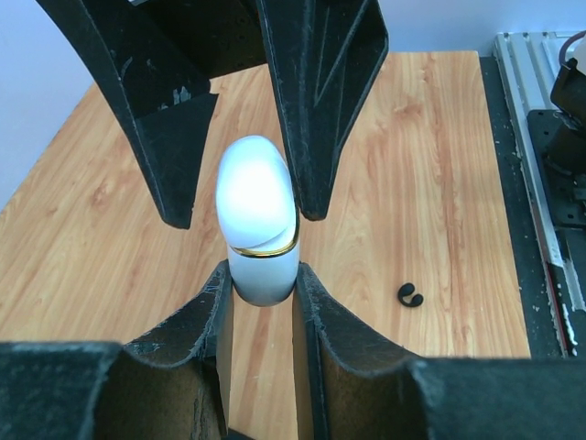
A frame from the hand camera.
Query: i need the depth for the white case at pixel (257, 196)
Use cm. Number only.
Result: 11.0
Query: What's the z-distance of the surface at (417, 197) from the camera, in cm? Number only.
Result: 51.8
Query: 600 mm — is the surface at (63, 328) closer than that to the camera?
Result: Yes.
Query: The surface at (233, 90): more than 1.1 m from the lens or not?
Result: No.
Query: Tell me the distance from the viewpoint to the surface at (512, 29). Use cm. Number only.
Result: 70.4
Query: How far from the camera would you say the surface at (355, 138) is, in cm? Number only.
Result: 59.1
